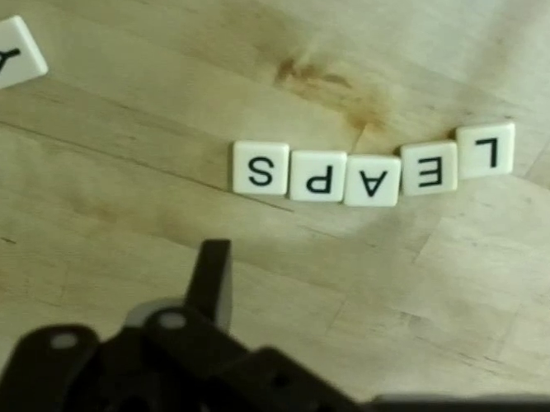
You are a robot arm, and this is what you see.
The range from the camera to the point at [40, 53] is 18.8 cm.
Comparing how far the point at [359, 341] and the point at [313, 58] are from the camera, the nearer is the point at [313, 58].
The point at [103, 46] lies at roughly 18.7 cm from the camera.
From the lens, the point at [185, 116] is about 19.9 cm away.
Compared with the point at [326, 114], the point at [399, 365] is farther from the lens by 6.0 cm.
